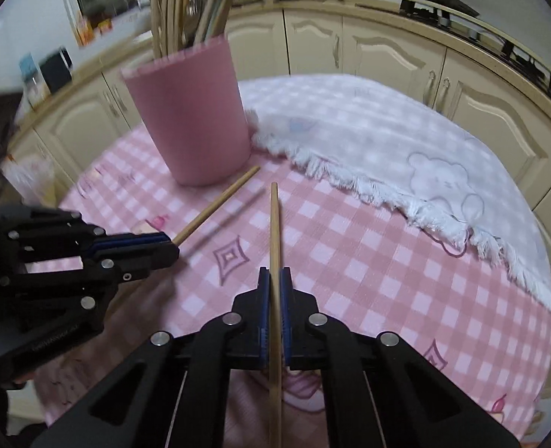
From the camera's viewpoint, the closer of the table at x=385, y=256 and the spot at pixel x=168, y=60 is the spot at pixel x=168, y=60.
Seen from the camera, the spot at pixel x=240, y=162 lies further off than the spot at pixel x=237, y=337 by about 114 millimetres.
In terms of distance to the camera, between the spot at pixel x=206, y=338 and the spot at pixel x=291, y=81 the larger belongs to the spot at pixel x=291, y=81.
